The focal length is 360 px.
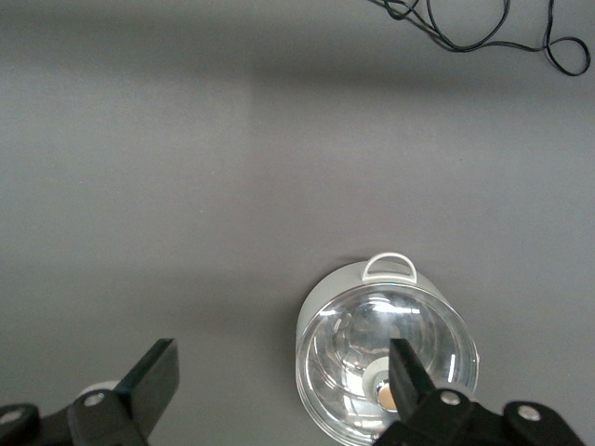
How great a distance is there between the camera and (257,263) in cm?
59.2

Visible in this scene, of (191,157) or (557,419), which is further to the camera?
(191,157)

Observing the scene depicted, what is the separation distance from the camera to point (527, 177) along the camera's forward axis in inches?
22.14

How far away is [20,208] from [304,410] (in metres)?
0.589

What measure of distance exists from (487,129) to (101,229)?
2.108 ft

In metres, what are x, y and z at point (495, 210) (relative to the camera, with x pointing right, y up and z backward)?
(0.311, 0.022, -0.570)

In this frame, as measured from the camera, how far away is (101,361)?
0.621m

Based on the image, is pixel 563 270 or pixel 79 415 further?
pixel 563 270

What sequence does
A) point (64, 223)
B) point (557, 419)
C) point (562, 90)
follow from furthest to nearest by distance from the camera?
point (64, 223) > point (562, 90) > point (557, 419)

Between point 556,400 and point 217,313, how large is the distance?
592mm

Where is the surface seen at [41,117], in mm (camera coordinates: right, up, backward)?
(-418, 173, -576)

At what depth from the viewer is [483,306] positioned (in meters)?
0.588

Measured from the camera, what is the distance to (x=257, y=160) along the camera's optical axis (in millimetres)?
573

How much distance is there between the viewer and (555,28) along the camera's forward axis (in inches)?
21.14

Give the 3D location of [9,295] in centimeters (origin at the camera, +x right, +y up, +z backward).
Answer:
(-49.9, -12.3, -61.2)

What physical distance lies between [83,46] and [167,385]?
2.016ft

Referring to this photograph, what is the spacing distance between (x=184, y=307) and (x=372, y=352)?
319 mm

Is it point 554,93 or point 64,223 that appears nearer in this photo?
point 554,93

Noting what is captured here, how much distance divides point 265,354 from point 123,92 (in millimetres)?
487

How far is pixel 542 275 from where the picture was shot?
57.9cm

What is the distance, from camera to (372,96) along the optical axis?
556 mm

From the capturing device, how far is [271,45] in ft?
1.813

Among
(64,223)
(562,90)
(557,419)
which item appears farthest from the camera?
(64,223)
